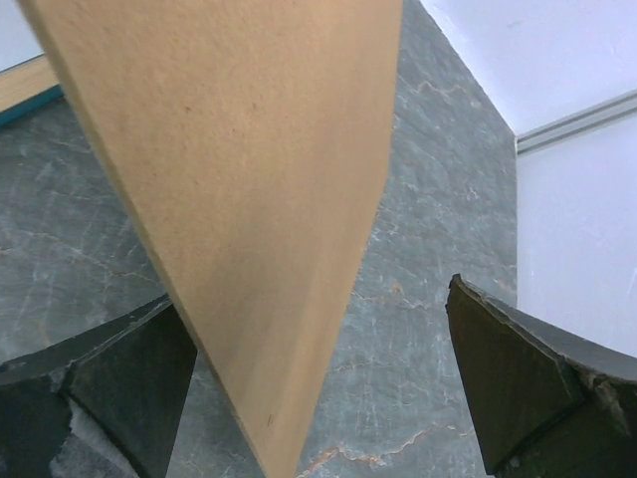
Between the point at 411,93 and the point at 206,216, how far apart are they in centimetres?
47.5

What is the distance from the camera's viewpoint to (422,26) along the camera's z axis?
0.59 meters

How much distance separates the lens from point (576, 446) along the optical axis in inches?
2.79

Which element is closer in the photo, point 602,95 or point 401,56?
point 401,56

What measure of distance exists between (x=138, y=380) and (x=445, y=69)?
0.62 metres

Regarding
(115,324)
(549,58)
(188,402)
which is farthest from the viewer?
(549,58)

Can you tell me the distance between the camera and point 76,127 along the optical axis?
0.24 meters

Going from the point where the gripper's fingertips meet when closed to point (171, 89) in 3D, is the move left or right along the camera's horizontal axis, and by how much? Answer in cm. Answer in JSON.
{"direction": "left", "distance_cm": 2.9}

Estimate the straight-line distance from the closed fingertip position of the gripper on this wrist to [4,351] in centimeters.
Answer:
15.3

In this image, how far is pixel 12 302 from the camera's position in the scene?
0.660 feet

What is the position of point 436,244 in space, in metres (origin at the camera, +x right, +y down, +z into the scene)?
(0.131, 0.006, 0.474)

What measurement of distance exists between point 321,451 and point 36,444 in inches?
10.52

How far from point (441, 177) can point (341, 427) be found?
1.057ft

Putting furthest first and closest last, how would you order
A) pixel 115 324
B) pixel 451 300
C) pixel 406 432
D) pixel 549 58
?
pixel 549 58, pixel 406 432, pixel 451 300, pixel 115 324

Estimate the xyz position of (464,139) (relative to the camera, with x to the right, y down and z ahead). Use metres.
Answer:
(0.204, -0.138, 0.593)

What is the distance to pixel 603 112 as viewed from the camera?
68.5 cm

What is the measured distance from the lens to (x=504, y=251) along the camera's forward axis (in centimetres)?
59.6

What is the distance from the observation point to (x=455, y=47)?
65.5cm

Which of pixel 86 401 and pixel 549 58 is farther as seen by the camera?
pixel 549 58

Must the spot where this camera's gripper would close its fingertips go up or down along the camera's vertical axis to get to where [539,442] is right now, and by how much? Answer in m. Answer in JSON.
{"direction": "down", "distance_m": 0.023}

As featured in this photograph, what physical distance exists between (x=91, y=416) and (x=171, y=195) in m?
0.04

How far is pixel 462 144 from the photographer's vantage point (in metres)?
0.58

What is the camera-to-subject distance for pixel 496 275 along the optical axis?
561 millimetres

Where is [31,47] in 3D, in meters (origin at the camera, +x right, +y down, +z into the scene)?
(-0.152, -0.101, 0.230)

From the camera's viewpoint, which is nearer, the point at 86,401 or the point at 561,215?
the point at 86,401

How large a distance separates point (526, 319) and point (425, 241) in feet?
1.19

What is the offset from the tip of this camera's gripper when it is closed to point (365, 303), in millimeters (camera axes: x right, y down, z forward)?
(39, 38, 219)
